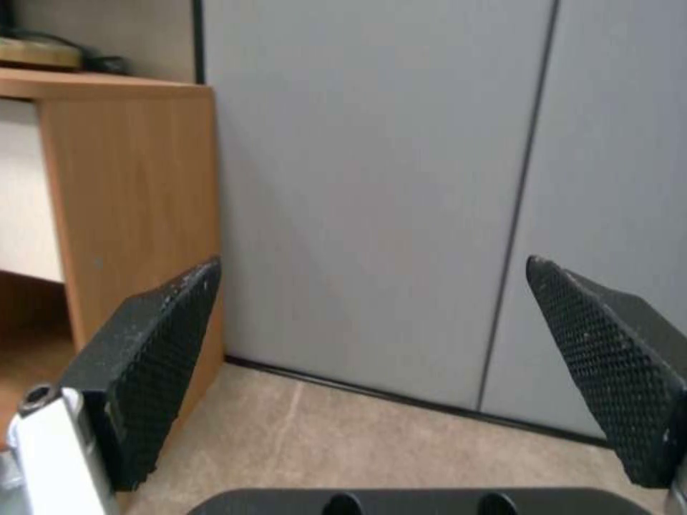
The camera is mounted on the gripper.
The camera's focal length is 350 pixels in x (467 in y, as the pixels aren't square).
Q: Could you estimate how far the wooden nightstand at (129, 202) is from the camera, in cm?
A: 47.0 cm.
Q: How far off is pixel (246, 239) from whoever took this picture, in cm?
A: 72.1 cm.
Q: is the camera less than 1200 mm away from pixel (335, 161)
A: Yes.
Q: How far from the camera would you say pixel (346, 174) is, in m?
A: 0.648 m.
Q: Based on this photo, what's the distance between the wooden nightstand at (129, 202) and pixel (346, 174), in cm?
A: 35.1 cm.
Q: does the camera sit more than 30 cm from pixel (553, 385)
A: Yes.
